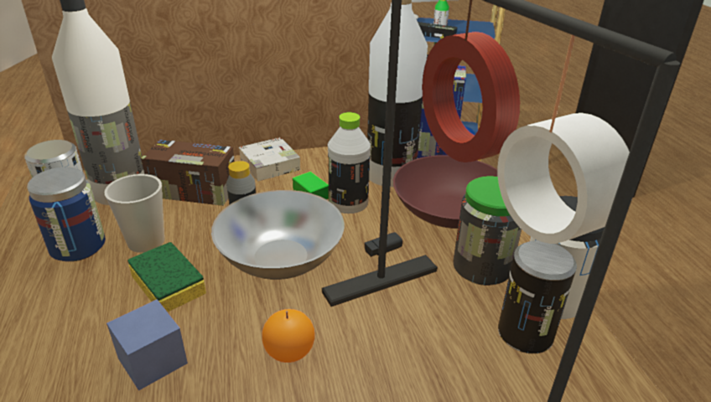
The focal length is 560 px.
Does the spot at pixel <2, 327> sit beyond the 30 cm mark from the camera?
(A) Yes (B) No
A
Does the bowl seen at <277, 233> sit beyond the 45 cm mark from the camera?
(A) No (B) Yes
B
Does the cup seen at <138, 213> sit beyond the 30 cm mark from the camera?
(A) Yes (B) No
A
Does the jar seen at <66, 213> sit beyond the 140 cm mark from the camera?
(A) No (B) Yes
A
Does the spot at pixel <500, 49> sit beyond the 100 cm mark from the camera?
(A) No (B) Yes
A
